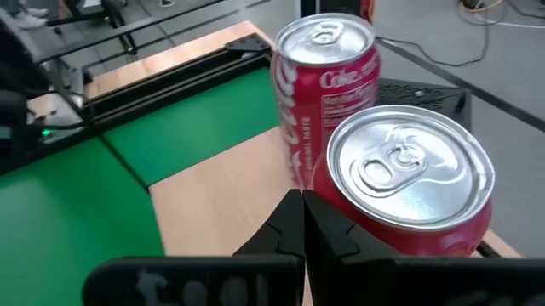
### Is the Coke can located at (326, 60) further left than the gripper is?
No.

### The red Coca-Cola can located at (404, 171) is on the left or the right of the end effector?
right

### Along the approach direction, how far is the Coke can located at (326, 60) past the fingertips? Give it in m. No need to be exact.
0.05

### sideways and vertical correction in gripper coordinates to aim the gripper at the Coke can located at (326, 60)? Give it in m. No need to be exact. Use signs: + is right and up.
0.02, 0.05

